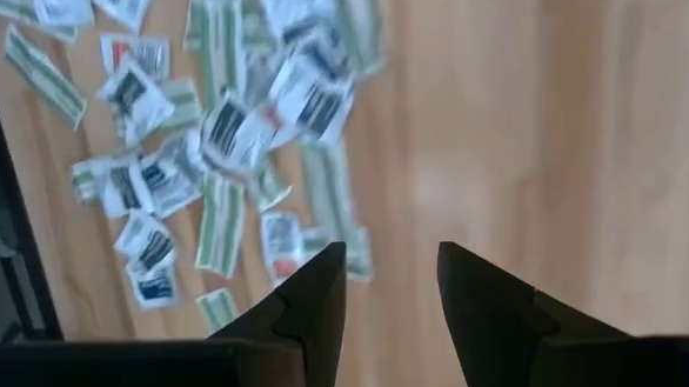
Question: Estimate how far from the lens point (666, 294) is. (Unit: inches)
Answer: Approximately 8.9 inches.

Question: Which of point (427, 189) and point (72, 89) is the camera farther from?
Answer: Point (72, 89).

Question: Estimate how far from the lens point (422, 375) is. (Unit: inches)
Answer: Approximately 11.4 inches.

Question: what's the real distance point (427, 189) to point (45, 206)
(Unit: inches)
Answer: Approximately 13.8 inches.

